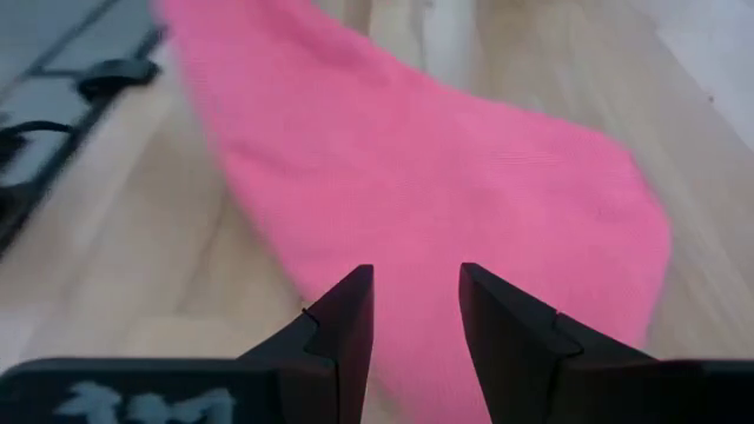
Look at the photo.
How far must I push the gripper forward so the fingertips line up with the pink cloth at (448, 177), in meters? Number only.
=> 0.111
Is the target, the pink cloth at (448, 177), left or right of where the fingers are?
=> right
